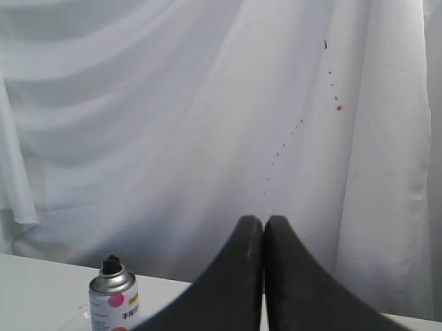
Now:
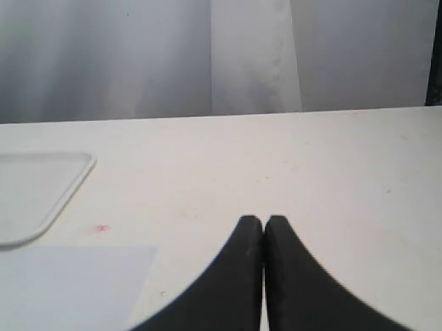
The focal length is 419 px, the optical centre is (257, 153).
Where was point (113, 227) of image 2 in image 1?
out of view
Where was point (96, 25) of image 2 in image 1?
[240, 205]
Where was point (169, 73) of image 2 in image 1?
hidden
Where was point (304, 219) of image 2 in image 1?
out of view
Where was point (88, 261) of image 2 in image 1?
out of view
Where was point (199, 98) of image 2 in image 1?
hidden
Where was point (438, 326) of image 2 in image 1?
out of view
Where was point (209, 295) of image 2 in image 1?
on the gripper
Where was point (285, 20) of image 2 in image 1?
[419, 223]
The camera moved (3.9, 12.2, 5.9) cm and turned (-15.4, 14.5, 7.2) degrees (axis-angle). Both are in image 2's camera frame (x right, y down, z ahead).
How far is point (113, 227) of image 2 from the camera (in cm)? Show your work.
Same point in image 1: out of view, so can't triangulate
Estimated depth ≈ 44.3 cm
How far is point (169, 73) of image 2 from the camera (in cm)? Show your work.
Same point in image 1: hidden, so can't triangulate
Estimated depth ≈ 77.4 cm
